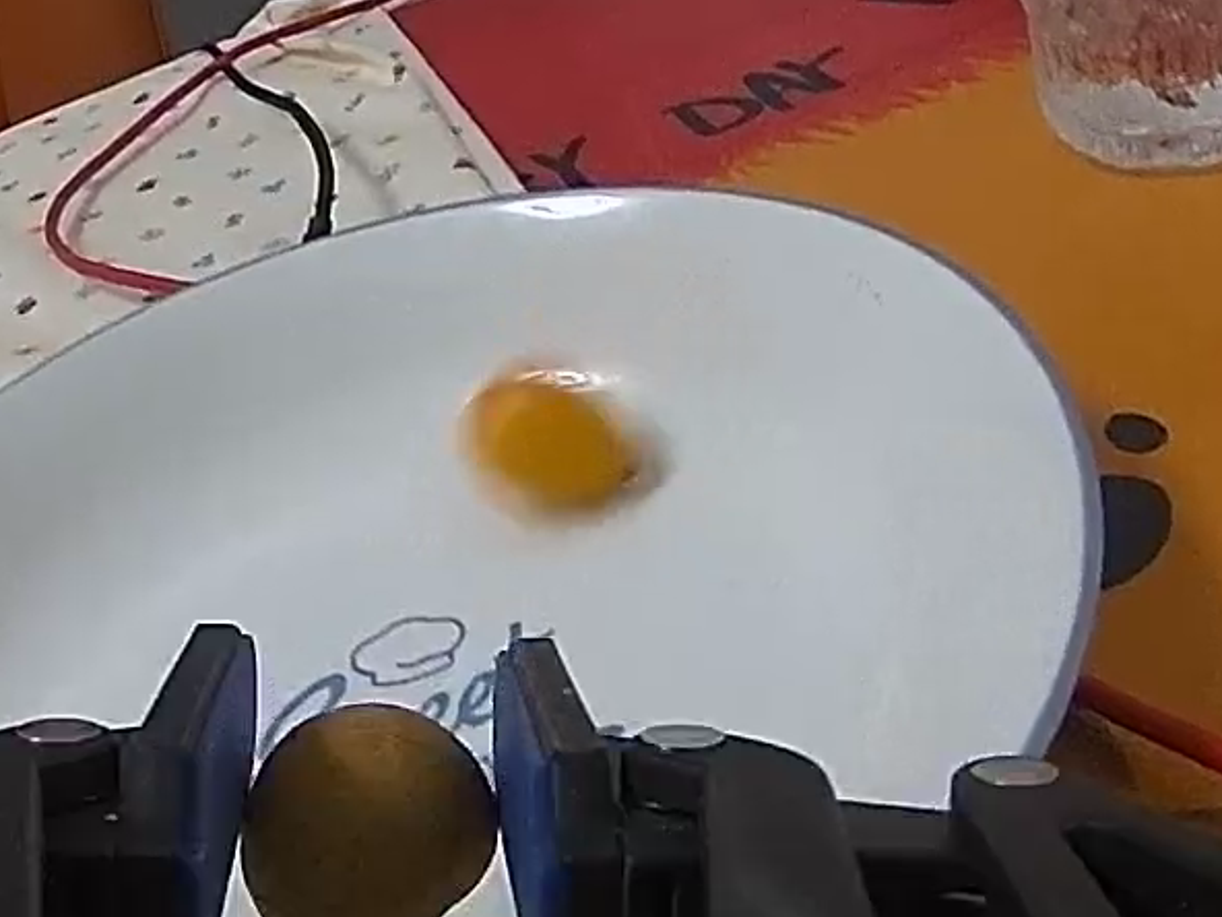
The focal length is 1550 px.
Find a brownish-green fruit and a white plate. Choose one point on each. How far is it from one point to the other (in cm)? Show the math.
Brownish-green fruit: at (368, 831), depth ≈ 11.6 cm
White plate: at (851, 571), depth ≈ 21.4 cm
Difference across the image ≈ 6.9 cm
Depth difference = 21.4 - 11.6 = 9.8 cm
Straight-line distance = √(difference across the image² + depth difference²) = √(6.9² + 9.8²) = 12.0 cm
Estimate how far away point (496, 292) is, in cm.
29.2
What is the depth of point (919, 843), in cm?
8.6
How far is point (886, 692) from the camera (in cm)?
18.8
